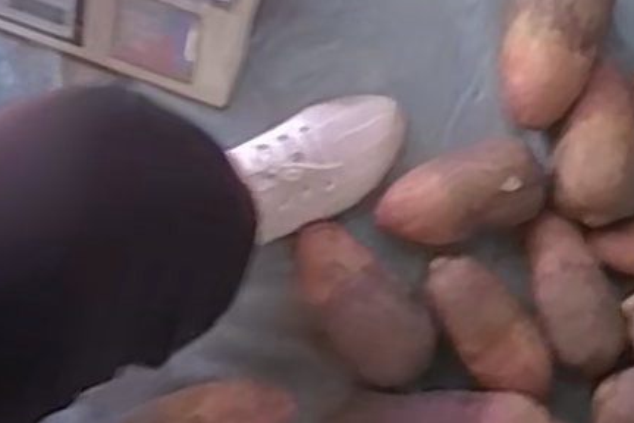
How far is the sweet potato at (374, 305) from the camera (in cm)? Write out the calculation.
Edge pixels: (295, 239), (427, 371)
Actual size ≈ 15.5 cm
Size in the image = sqrt((427 - 295)^2 + (371 - 239)^2) = 187 px
Focal length ≈ 870 px
Depth = focal length * actual size / size in the image = 870 * 15.5 / 187 = 72.1 cm
